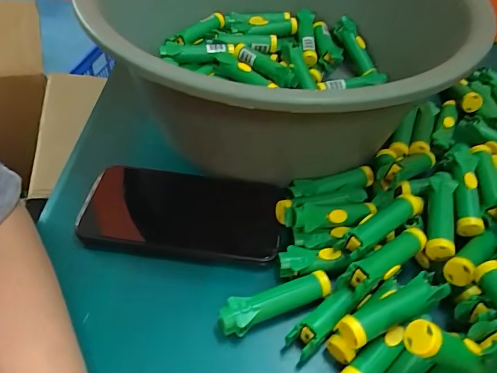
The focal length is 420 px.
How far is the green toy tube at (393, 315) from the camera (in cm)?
27.7
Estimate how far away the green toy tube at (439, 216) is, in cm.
33.0
